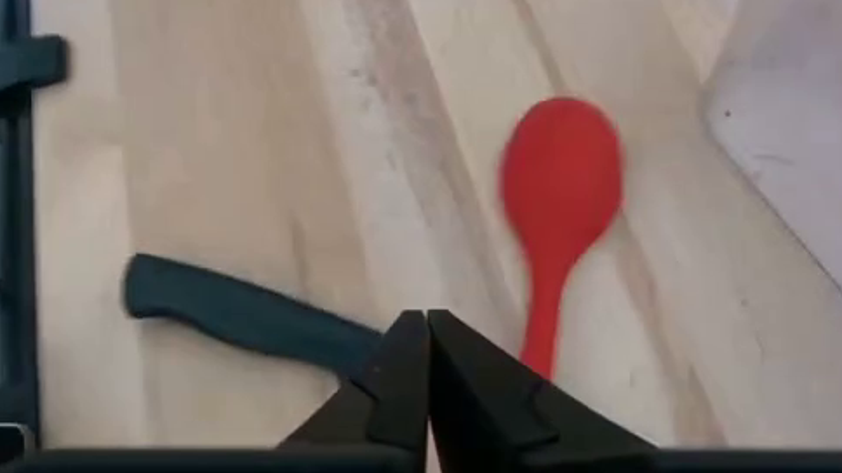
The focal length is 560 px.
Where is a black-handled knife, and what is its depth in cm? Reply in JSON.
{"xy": [239, 312], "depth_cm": 19.9}
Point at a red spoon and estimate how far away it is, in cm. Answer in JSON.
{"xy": [561, 162], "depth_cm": 19.8}
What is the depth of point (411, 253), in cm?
20.8
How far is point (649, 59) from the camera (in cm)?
21.6
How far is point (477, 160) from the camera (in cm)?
21.5
